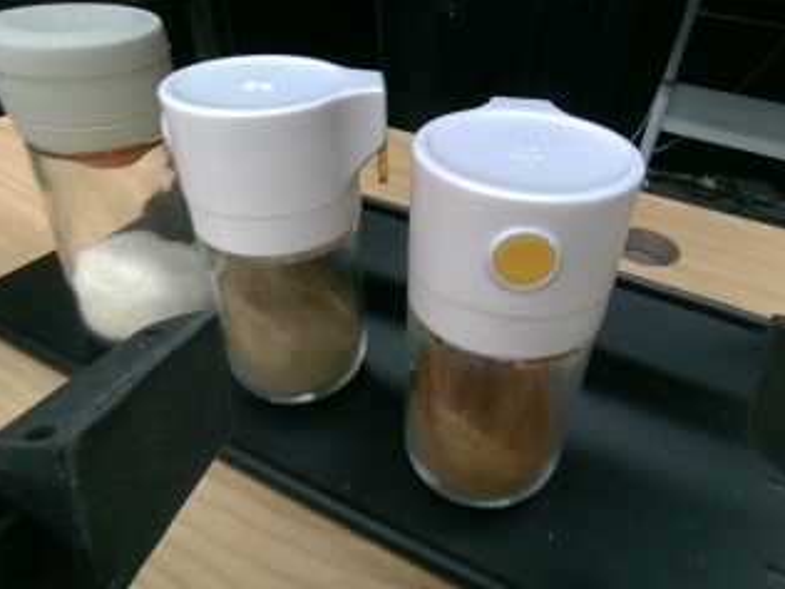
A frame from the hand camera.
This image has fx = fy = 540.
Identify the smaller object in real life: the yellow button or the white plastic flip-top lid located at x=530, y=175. The yellow button.
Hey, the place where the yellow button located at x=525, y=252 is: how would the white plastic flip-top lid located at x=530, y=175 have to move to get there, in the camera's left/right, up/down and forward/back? Left 0.2 centimetres, down 1.8 centimetres, back 0.2 centimetres.
